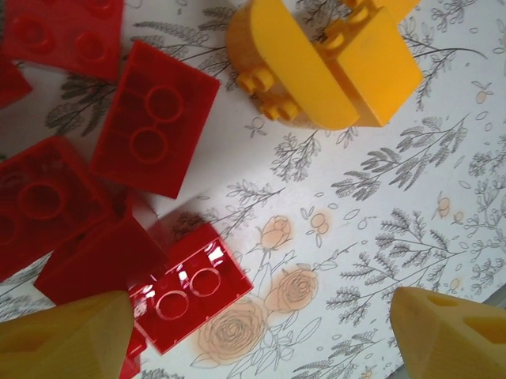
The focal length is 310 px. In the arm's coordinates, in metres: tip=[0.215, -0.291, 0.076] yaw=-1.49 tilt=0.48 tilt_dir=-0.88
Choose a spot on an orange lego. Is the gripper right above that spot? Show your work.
Orange lego: pixel (366, 54)
Spot straight below the gripper: (224, 256)
Error right in the image ~ 0.060 m
Error up in the image ~ 0.081 m
Image right, in the arm's axes = (cos(yaw), sin(yaw)) = (cos(-1.49), sin(-1.49)) = (0.081, -0.997)
Image up, in the arm's axes = (-sin(yaw), cos(yaw)) = (0.997, 0.081)
Move = error right * image right + error up * image up = 0.060 * (0.081, -0.997) + 0.081 * (0.997, 0.081) = (0.086, -0.053) m
Target = tip + move = (0.215, -0.291) + (0.086, -0.053) = (0.301, -0.344) m
Distance to move = sqrt(0.086**2 + (-0.053)**2) = 0.101 m
Lined up (within 0.02 m)? 0.101 >= 0.02, so no
